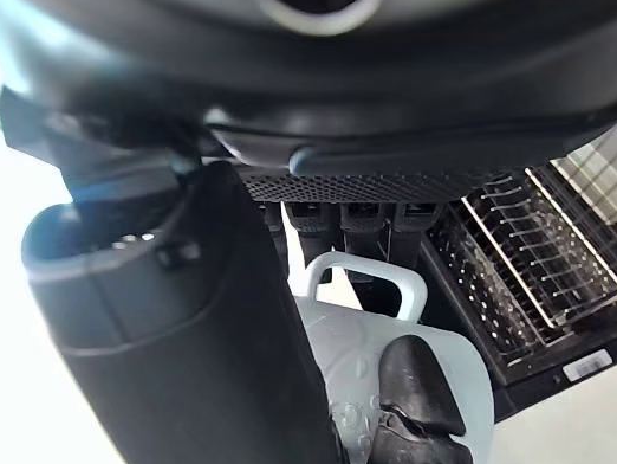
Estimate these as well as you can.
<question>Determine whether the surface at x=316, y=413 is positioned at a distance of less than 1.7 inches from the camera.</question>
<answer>No</answer>
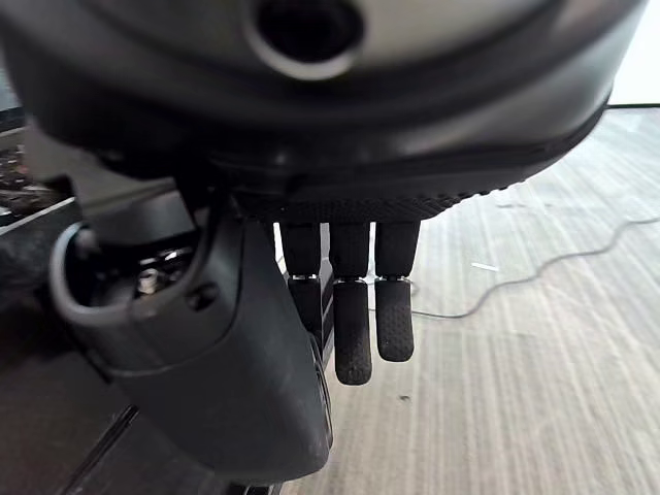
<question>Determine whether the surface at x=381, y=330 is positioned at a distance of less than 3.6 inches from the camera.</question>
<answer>No</answer>
